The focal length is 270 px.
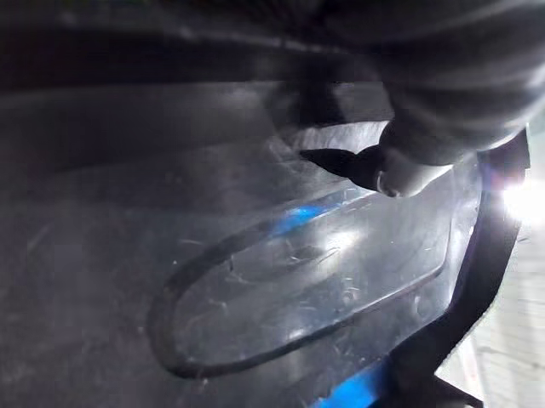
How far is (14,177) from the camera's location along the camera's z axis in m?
0.060

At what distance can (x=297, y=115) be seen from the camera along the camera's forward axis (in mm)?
100

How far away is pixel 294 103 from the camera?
0.091 metres

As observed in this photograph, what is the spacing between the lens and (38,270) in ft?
0.221

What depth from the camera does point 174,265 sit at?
85 mm

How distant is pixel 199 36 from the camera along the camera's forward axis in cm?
6.1

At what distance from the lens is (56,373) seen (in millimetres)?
77

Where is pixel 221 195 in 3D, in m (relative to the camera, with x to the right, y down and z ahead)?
(-0.019, -0.008, 0.087)

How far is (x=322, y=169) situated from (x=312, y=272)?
0.049 meters

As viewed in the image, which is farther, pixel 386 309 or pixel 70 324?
pixel 386 309

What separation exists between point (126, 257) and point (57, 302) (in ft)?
0.064

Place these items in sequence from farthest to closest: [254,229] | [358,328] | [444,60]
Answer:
[358,328]
[254,229]
[444,60]

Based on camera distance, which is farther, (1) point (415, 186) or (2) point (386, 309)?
(2) point (386, 309)

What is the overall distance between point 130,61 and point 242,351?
0.101m

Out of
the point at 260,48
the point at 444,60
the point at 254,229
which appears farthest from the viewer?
the point at 254,229

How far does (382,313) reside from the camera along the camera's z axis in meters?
0.148

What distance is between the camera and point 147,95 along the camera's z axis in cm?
6.8

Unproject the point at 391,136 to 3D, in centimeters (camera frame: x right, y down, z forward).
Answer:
(3.4, -2.5, 8.0)

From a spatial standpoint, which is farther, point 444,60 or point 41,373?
point 41,373

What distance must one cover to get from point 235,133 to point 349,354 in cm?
13.1

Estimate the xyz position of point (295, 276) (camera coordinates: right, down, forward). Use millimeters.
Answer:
(7, 24, 110)

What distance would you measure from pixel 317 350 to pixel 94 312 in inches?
3.80
